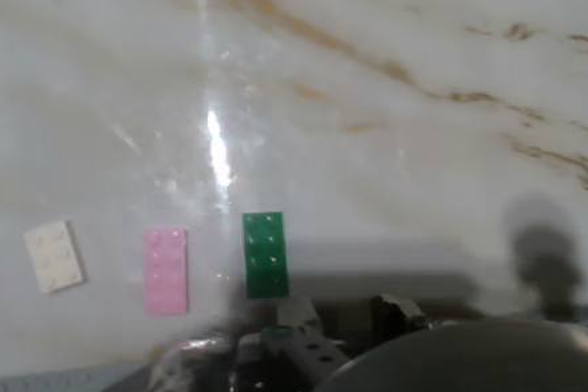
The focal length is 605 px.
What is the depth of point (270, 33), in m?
0.247
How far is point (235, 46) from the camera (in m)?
0.246
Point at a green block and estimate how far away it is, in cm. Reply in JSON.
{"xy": [267, 256], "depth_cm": 23.5}
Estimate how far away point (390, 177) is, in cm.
24.3
